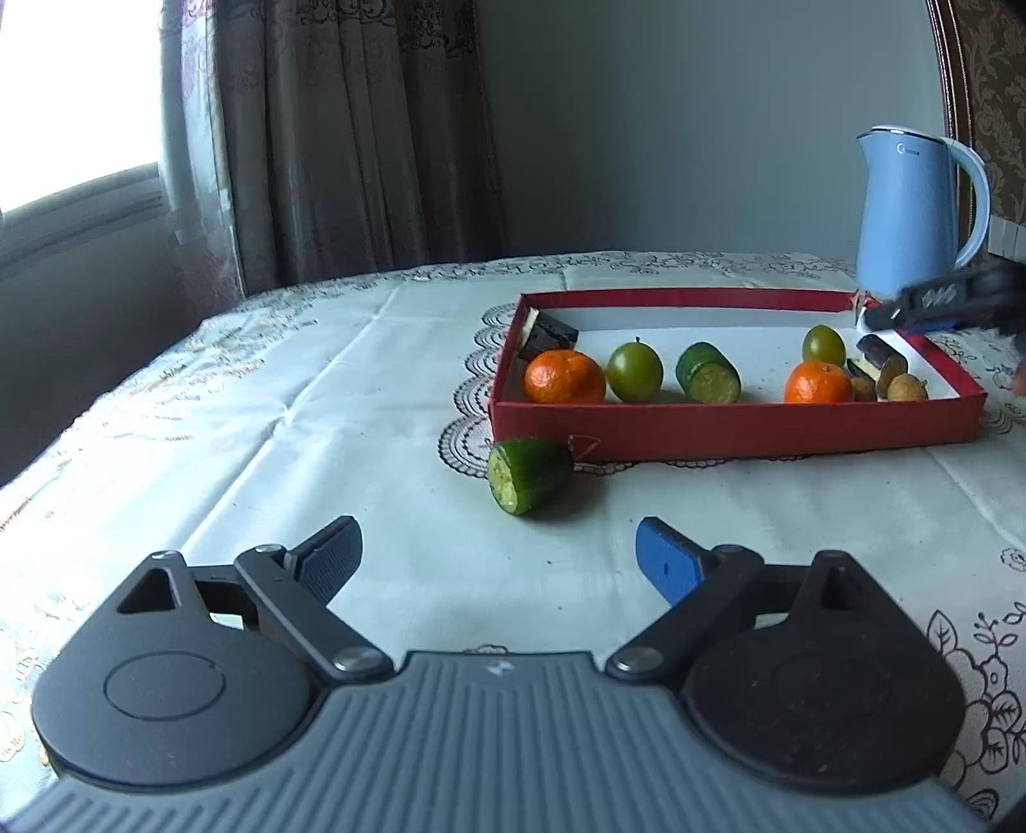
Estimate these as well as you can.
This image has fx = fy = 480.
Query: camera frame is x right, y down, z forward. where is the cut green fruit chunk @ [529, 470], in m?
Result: (0.012, 0.026, 0.196)
